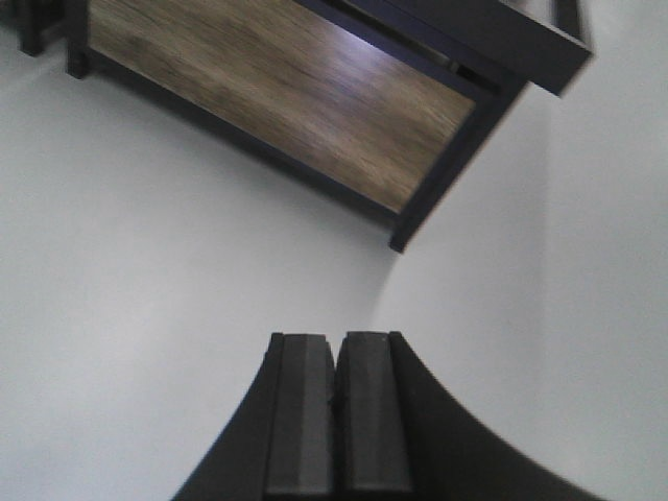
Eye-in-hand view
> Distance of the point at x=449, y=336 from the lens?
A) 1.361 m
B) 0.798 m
A
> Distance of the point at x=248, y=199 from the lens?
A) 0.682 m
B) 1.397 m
B
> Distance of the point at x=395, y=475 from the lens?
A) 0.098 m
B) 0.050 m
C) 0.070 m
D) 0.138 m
C
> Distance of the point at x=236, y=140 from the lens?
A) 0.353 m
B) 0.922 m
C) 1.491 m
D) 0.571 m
C
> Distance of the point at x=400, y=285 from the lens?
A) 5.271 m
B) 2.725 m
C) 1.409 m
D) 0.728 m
C
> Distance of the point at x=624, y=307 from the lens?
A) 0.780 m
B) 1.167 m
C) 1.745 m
C
